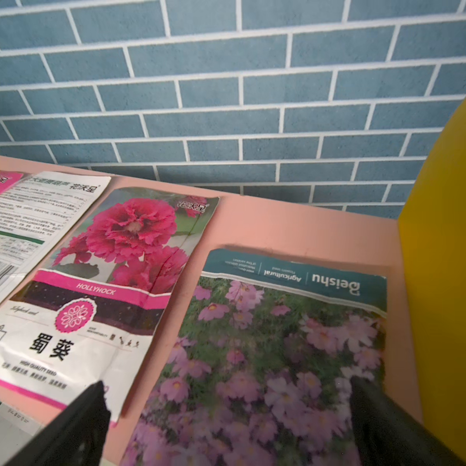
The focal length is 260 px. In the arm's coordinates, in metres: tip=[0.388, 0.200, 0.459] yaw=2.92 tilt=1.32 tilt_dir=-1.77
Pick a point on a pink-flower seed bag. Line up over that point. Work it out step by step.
Pink-flower seed bag: at (269, 342)
Where the gripper would land: (230, 426)
Gap right in the image ~ 0.022 m
Gap up in the image ~ 0.037 m
Image right, in the arm's axes = (cos(yaw), sin(yaw)) = (cos(2.92), sin(2.92)) = (-0.976, 0.220)
Image up, in the arm's axes = (-sin(yaw), cos(yaw)) = (-0.220, -0.976)
Move = gap right * image right + gap up * image up = 0.022 * (-0.976, 0.220) + 0.037 * (-0.220, -0.976) = (-0.030, -0.031) m
Target = tip + move = (0.388, 0.200) + (-0.030, -0.031) = (0.358, 0.169) m
Length of the move = sqrt((-0.030)**2 + (-0.031)**2) = 0.043 m
Already lined up (within 0.02 m)? 0.043 >= 0.02, so no
